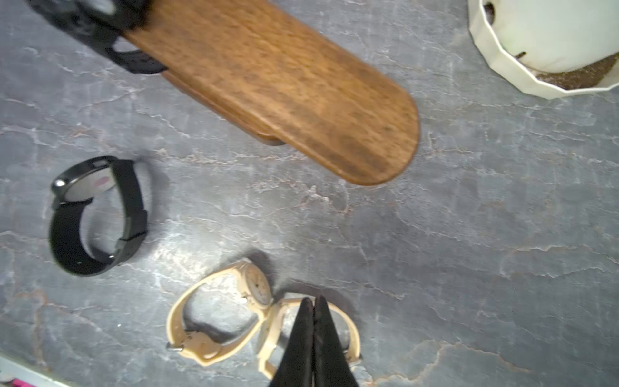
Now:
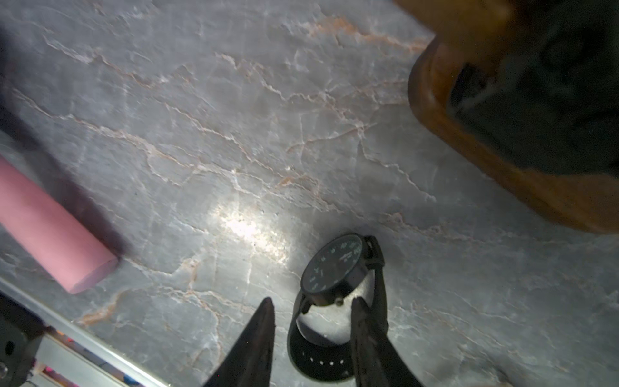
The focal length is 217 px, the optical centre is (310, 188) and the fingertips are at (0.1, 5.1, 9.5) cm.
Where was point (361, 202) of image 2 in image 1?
[136, 143]
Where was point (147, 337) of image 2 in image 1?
out of view
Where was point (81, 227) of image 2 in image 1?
out of view
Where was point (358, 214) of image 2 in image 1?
[134, 152]
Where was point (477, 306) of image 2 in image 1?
[226, 209]
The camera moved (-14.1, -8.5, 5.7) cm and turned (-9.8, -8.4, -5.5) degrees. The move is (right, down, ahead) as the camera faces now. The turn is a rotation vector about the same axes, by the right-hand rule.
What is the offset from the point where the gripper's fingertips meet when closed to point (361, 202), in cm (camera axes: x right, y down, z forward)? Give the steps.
In image 1: (136, 143)
Lens distortion: small
Corrected for the turn = (136, 143) rotated by (9.8, 8.4, 5.5) degrees = (182, 94)
Disparity in x = 182 - 361 = -179 px
Pixels from centre = 182 - 310 = -128 px
Depth = (focal length · move right - pixels from centre · move ahead) / disparity = (217 · (-14.1) - (-128) · 5.7) / (-179) = (-3059.7 - (-729.6)) / (-179) = -2330.1 / (-179) = 13.0 cm
Right of the camera = (x - centre x) · depth / focal length = (361 - 310) · 13.0 / 217 = 3.1 cm
Down from the camera = (y - centre y) · depth / focal length = (202 - 188) · 13.0 / 217 = 0.8 cm
From the fingertips = (right, down, depth) - fingertips = (3.1, 0.8, 13.0) - (0.1, 5.1, 9.5) = (3.0, -4.3, 3.5) cm
Would closing now pinch that exact spot? no
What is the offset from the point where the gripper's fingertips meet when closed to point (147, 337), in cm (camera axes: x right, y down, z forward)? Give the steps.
In image 1: out of view, so can't triangulate
Depth by eye ≈ 14.9 cm
Right of the camera ≈ -11.3 cm
Down from the camera ≈ 9.6 cm
From the fingertips = (right, down, depth) - fingertips = (-11.3, 9.6, 14.9) - (0.1, 5.1, 9.5) = (-11.4, 4.5, 5.4) cm
Would closing now pinch that exact spot? no
